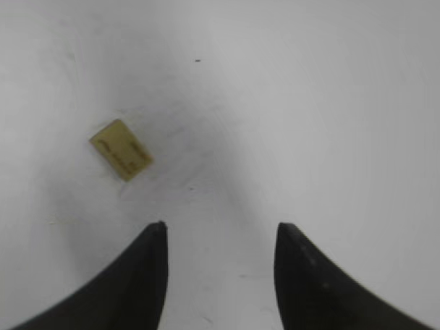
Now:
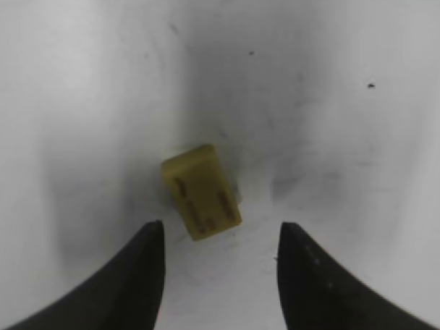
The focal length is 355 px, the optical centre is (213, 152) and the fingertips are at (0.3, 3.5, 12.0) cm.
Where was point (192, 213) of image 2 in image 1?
[118, 161]
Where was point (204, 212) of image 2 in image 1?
[126, 159]
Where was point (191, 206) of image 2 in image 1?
[116, 157]
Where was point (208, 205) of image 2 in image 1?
[126, 153]
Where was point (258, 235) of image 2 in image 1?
[168, 168]
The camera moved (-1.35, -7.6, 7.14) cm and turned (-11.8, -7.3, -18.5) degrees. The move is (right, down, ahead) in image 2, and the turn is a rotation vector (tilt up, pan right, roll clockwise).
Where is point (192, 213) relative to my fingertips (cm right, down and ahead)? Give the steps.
In image 1: (118, 161)
Lens distortion: small
Without the rotation = (118, 161) rotated by (11.8, 7.3, 18.5) degrees = (177, 65)
Shift in y = 65 - 213 = -148 px
Pixels from centre = 65 - 152 = -87 px
Depth = (focal length × move down - pixels from centre × move ahead) / shift = (355 × (-7.6) - (-87) × 7.14) / (-148) = (-2698 - (-621.18)) / (-148) = -2076.82 / (-148) = 14.0 cm
Right of the camera = (x - centre x) × depth / focal length = (192 - 213) × 14.0 / 355 = -0.8 cm
Down from the camera = (y - centre y) × depth / focal length = (213 - 152) × 14.0 / 355 = 2.4 cm
From the fingertips = (right, down, depth) - fingertips = (-0.8, 2.4, 14.0) - (0.3, 3.5, 12.0) = (-1.1, -1.1, 2.0) cm
Would closing now pinch that exact spot? no
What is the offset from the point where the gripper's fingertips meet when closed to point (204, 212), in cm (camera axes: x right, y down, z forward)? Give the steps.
In image 1: (126, 159)
Lens distortion: small
Without the rotation = (126, 159) rotated by (11.8, 7.3, 18.5) degrees = (185, 66)
Shift in y = 66 - 212 = -146 px
Pixels from centre = 66 - 152 = -86 px
Depth = (focal length × move down - pixels from centre × move ahead) / shift = (355 × (-7.6) - (-86) × 7.14) / (-146) = (-2698 - (-614.04)) / (-146) = -2083.96 / (-146) = 14.3 cm
Right of the camera = (x - centre x) × depth / focal length = (204 - 213) × 14.3 / 355 = -0.4 cm
Down from the camera = (y - centre y) × depth / focal length = (212 - 152) × 14.3 / 355 = 2.4 cm
From the fingertips = (right, down, depth) - fingertips = (-0.4, 2.4, 14.3) - (0.3, 3.5, 12.0) = (-0.7, -1.1, 2.3) cm
Would closing now pinch that exact spot? no
